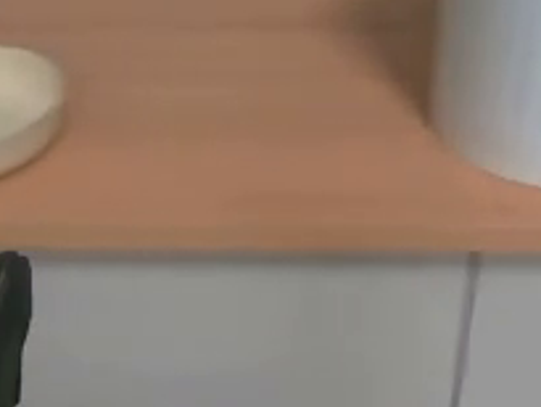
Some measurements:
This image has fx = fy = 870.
<question>Where along the depth axis is point (x=389, y=40), counting from the camera?
a: 39.1 centimeters
b: 26.3 centimeters
c: 58.2 centimeters</question>
<answer>c</answer>
<question>Which is closer: point (x=62, y=223), point (x=172, y=75)?
a: point (x=62, y=223)
b: point (x=172, y=75)</question>
<answer>a</answer>
<question>Could you estimate how far point (x=399, y=6) is from the camera?
a: 62.5 centimeters
b: 193.1 centimeters
c: 339.5 centimeters
d: 109.9 centimeters</question>
<answer>a</answer>
<question>What distance separates point (x=399, y=6) from point (x=389, y=40)?
a: 2.0 centimeters
b: 3.9 centimeters
c: 5.5 centimeters
d: 2.8 centimeters</question>
<answer>c</answer>
<question>How far is point (x=275, y=326) from me, looking through this camera?
a: 48.4 centimeters
b: 72.8 centimeters</question>
<answer>a</answer>
<question>Which one is closer to the lens, point (x=85, y=72) or point (x=413, y=310), in this image?
a: point (x=413, y=310)
b: point (x=85, y=72)</question>
<answer>a</answer>
